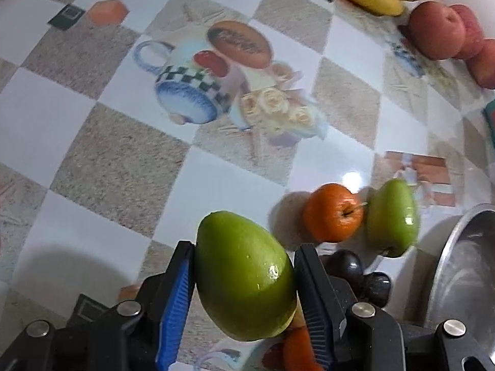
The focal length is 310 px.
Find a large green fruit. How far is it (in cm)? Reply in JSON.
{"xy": [243, 272], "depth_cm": 9.9}
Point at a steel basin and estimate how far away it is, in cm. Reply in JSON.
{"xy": [481, 274], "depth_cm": 25.2}
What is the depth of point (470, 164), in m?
0.287
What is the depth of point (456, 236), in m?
0.203
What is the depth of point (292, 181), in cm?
20.6
